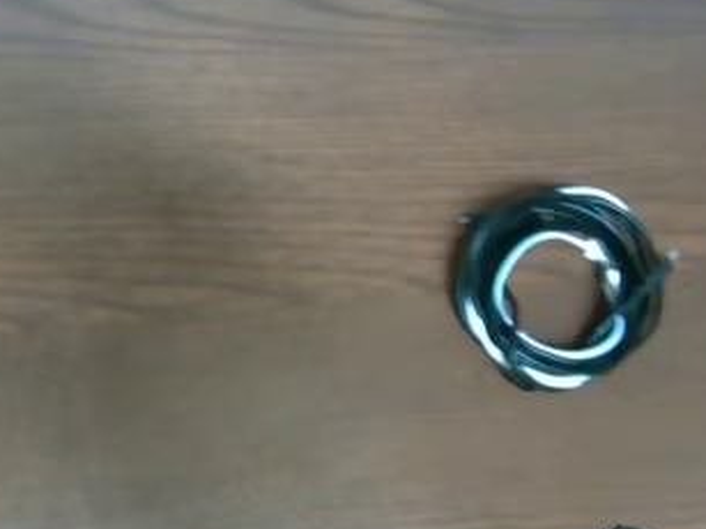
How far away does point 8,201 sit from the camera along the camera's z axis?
444mm

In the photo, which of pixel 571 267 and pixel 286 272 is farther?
pixel 571 267

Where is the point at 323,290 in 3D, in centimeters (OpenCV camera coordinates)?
(-2.0, 1.7, 47.0)

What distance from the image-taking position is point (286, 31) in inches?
21.56

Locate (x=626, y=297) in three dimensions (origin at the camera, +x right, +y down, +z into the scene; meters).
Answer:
(0.166, 0.021, 0.494)

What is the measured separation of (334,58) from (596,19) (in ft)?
0.702

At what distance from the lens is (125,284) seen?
441 millimetres

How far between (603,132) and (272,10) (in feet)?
0.831

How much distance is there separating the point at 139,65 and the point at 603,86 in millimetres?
339

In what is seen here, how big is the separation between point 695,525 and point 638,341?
0.367 ft

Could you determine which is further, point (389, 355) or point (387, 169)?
point (387, 169)

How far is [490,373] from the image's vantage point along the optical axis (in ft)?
1.559

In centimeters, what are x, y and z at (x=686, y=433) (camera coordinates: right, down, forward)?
(20.1, 10.5, 49.1)

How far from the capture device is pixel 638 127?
1.914 feet

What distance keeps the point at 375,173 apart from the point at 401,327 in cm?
10.9

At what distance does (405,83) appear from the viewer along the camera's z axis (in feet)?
1.811

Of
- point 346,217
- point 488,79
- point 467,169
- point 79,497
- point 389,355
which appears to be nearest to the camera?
point 79,497

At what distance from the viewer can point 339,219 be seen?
49.4 cm

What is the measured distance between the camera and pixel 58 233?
443 mm

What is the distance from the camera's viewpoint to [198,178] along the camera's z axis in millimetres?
482

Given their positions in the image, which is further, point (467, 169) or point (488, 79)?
point (488, 79)

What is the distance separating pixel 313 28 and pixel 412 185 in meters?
0.141

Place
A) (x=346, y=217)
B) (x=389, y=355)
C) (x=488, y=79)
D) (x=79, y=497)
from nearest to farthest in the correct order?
1. (x=79, y=497)
2. (x=389, y=355)
3. (x=346, y=217)
4. (x=488, y=79)
